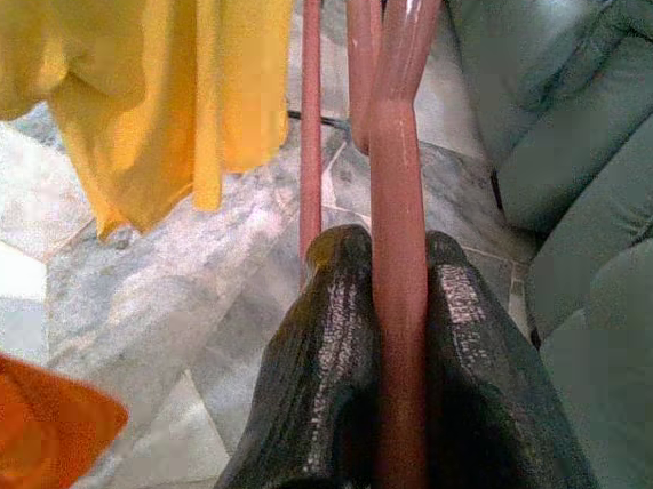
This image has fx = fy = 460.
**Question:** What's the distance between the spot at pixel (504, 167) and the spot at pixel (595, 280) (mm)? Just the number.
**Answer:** 427

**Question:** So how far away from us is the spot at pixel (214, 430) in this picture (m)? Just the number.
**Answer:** 0.701

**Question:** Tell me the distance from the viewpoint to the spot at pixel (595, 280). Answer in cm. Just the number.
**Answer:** 66.9

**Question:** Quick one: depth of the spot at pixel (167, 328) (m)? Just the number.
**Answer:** 0.766

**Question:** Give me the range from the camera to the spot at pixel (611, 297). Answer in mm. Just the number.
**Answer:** 620

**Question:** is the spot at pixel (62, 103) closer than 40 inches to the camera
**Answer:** yes

